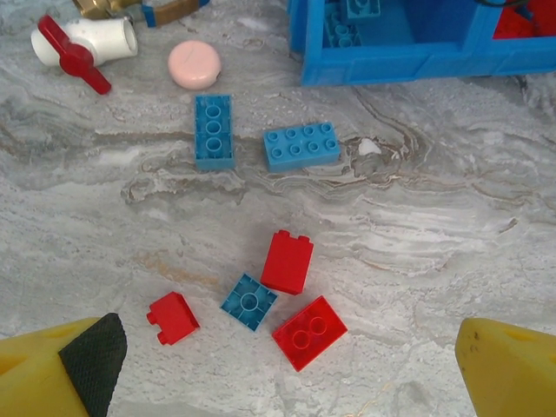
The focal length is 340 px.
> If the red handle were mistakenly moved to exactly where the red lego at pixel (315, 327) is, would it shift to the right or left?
Right.
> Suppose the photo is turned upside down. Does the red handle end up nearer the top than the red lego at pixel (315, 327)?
No.
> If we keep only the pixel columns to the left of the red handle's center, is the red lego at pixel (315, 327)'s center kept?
No.
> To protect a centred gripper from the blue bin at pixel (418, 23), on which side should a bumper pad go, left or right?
Right.
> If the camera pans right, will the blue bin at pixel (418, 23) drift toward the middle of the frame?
Yes.
